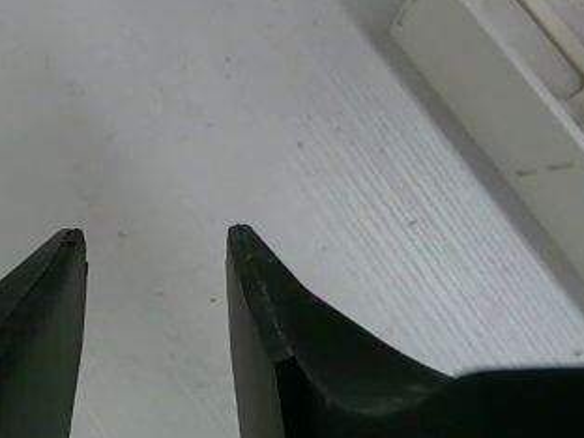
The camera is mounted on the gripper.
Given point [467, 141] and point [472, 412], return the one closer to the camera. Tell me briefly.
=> Point [472, 412], I think.
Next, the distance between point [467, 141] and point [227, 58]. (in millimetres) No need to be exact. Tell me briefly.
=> Roughly 113 mm.
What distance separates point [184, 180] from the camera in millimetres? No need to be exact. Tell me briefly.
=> I'd say 336 mm.
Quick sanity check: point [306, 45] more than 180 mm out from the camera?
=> Yes.
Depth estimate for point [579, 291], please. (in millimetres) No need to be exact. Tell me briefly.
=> It's 341 mm away.
